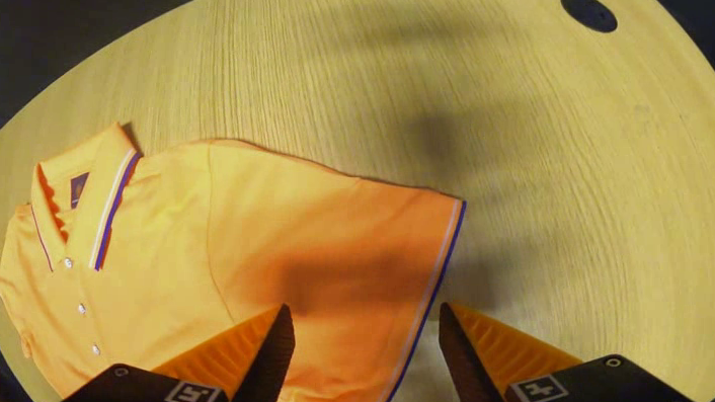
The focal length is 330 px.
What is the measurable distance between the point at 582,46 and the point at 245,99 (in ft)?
0.80

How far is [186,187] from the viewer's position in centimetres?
18.1

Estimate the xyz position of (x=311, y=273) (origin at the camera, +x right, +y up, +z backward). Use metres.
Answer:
(-0.024, -0.044, -0.167)

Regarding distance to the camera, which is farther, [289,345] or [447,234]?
[447,234]

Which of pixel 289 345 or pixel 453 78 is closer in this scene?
pixel 289 345

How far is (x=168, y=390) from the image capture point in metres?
0.07

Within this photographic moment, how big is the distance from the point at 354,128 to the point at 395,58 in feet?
0.20

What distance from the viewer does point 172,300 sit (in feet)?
0.56

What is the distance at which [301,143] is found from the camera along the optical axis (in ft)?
0.60

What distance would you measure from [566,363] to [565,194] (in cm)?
10.9

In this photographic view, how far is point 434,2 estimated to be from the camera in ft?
0.62

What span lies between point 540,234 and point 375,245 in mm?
88

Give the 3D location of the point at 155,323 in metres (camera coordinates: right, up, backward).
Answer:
(-0.132, -0.096, -0.172)

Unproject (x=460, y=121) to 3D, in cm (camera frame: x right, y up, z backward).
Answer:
(5.8, 5.0, -17.2)

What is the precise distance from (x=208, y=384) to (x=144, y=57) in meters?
0.29

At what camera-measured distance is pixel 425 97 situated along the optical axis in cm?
17.7

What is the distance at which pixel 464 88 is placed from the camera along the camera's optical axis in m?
0.17

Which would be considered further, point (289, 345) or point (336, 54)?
point (336, 54)

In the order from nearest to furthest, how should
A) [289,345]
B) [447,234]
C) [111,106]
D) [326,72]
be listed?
1. [289,345]
2. [447,234]
3. [326,72]
4. [111,106]

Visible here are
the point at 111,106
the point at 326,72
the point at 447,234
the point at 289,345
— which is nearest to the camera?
the point at 289,345

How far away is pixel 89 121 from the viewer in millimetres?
216

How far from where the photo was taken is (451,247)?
0.525ft

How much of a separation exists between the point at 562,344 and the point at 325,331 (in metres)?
0.13
